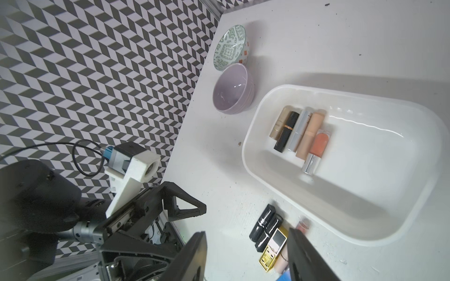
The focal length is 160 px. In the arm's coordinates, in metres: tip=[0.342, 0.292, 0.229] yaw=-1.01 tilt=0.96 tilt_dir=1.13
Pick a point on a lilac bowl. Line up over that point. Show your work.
Lilac bowl: at (233, 94)
Going straight down, the gripper lands at: (310, 216)
Offset right in the image ≈ -0.168 m
Offset up in the image ≈ 0.272 m
Image right, in the arm's axes = (cos(yaw), sin(yaw)) = (cos(-1.01), sin(-1.01)) = (0.532, -0.847)
Image up, in the arm's axes = (-sin(yaw), cos(yaw)) = (0.847, 0.532)
Move = offset right × image right + offset up × image up = -0.168 × (0.532, -0.847) + 0.272 × (0.847, 0.532) = (0.141, 0.287) m
Goal = tip + move = (0.342, 0.292) + (0.141, 0.287) = (0.483, 0.579) m
Length of the move = √(0.141² + 0.287²) = 0.320 m
Lined up before the move (within 0.02 m)? 0.320 ≥ 0.02, so no
